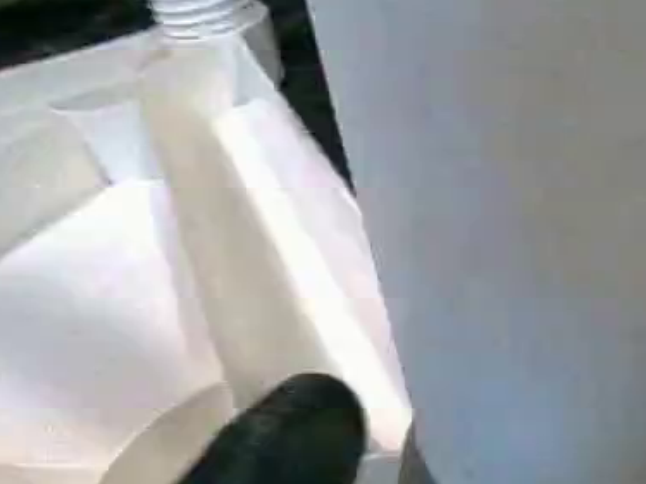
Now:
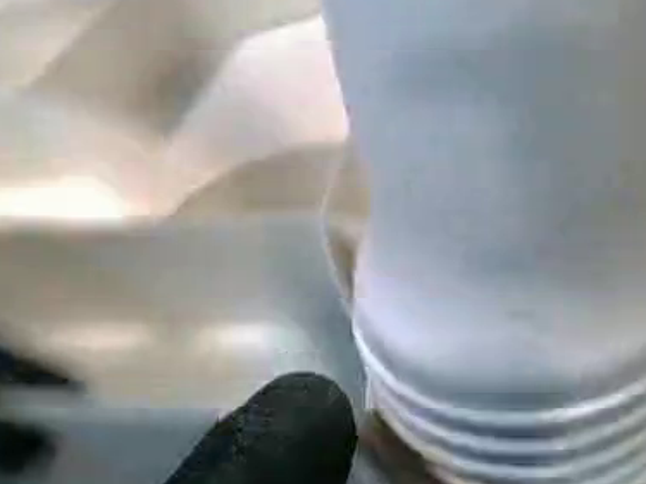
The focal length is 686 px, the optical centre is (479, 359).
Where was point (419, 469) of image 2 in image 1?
on the gripper
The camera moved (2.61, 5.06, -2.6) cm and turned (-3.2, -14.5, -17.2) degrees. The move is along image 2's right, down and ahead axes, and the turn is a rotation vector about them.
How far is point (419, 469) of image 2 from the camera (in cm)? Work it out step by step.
Match in image 1: it moves with the camera, so can't triangulate
Estimated depth ≈ 9.9 cm
